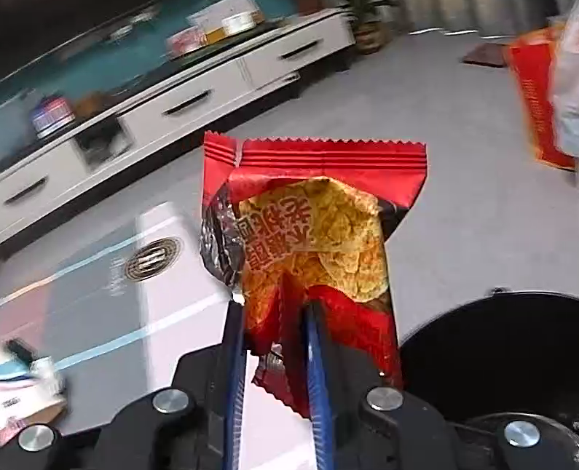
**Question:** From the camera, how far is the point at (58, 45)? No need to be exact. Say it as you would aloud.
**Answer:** One hundred seventy-eight centimetres.

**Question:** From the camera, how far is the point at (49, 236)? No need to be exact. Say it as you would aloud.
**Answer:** One hundred eighty-four centimetres.

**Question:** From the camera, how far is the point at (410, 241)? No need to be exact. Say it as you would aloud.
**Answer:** One hundred six centimetres.

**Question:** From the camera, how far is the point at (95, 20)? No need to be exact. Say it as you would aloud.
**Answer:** One hundred eighty-one centimetres.

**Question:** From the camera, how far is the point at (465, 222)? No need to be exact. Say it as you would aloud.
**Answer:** One hundred four centimetres.

